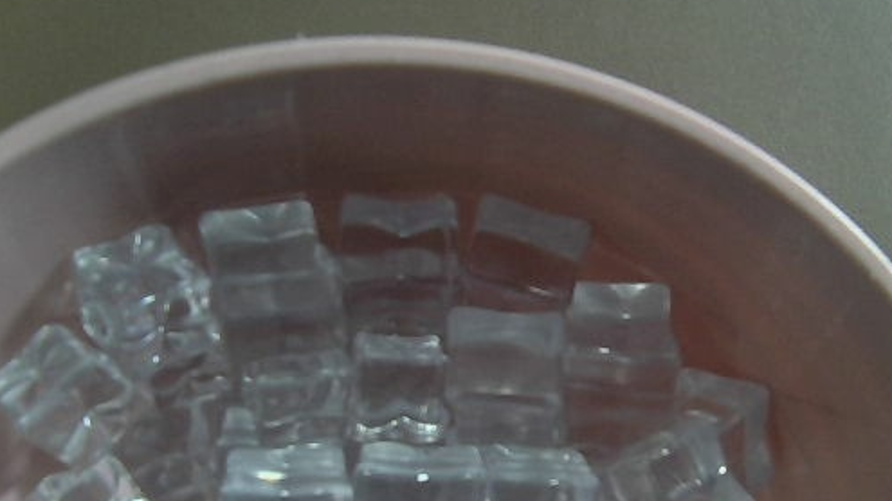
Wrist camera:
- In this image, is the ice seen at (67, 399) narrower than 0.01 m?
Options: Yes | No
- No
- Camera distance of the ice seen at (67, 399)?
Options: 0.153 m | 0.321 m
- 0.153 m
